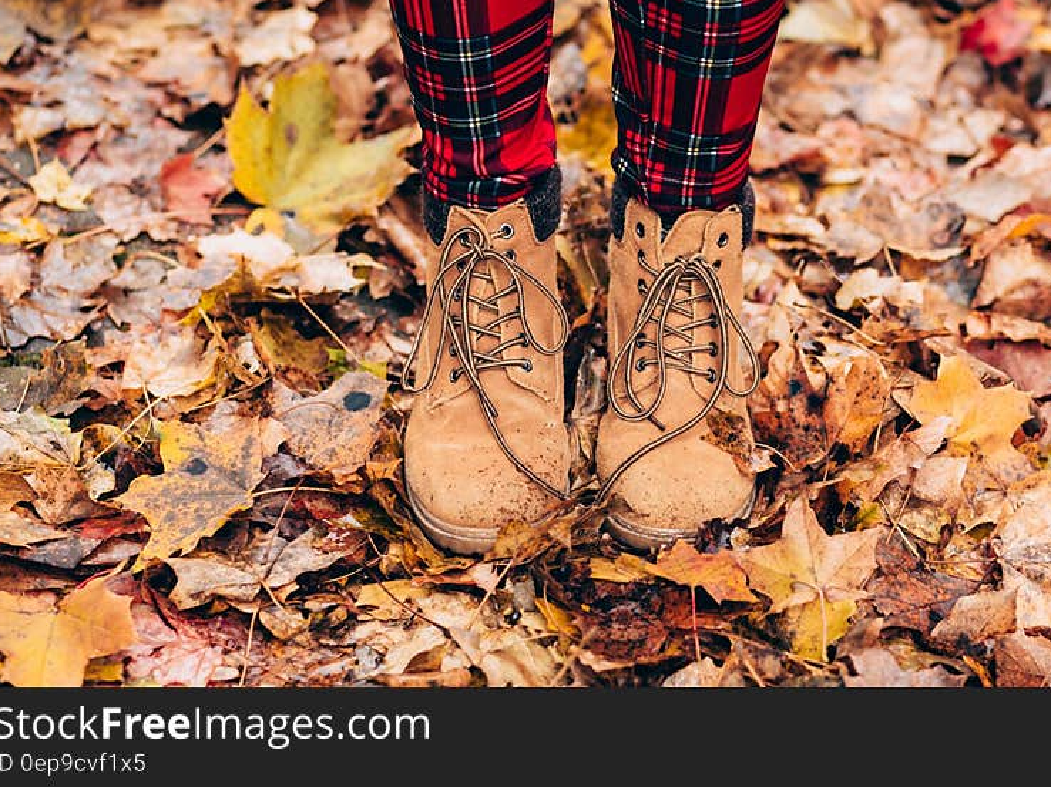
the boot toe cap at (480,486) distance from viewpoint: 44 inches.
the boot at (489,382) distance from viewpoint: 45 inches.
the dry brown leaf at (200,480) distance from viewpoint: 44 inches.
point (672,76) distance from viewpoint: 41 inches.
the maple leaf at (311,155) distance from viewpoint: 55 inches.
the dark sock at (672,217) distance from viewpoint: 44 inches.
